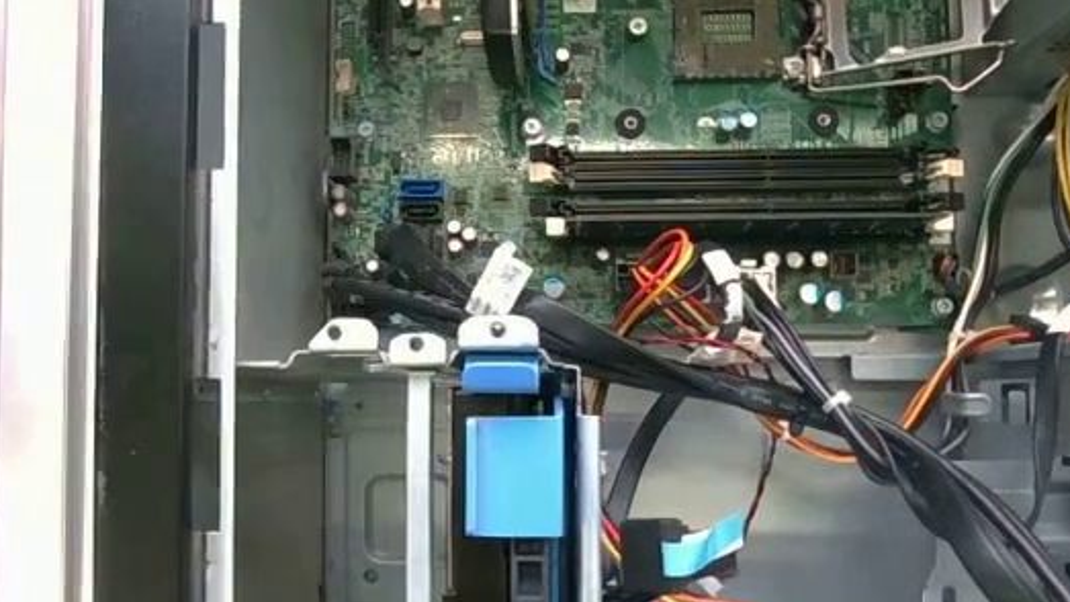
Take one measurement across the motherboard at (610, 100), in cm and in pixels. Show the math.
True size ≈ 24.3 cm
Endpoints: (334, 100), (952, 100)
Size in pixels = 952 − 334 = 618 px
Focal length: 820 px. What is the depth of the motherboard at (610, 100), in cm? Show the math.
Depth = focal length × true size ÷ size in pixels = 820 × 24.3 ÷ 618 = 32.2 cm
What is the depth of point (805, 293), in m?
0.305
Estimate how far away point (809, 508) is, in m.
0.328
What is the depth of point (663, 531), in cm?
15.2
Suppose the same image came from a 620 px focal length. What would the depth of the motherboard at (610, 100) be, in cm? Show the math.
Depth = focal length × true size ÷ size in pixels = 620 × 24.3 ÷ 618 = 24.4 cm
